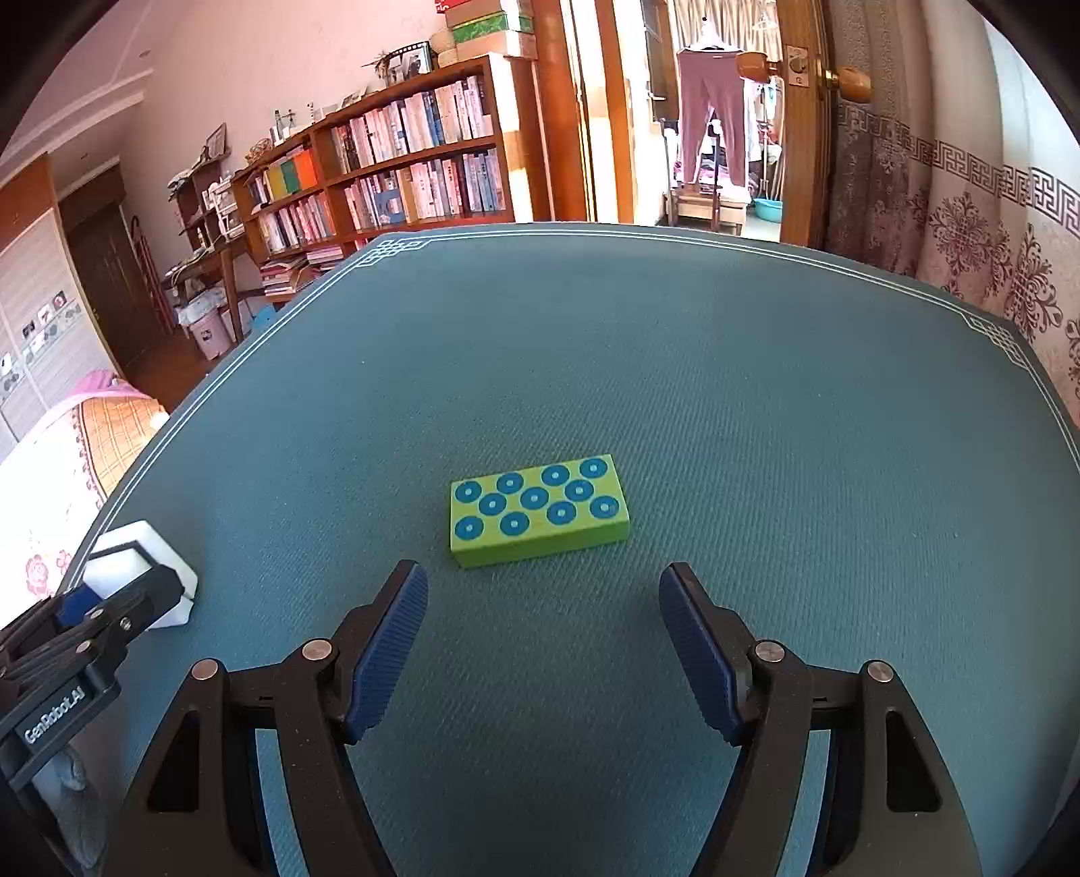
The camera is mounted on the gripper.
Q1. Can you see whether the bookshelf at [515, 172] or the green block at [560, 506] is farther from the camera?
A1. the bookshelf

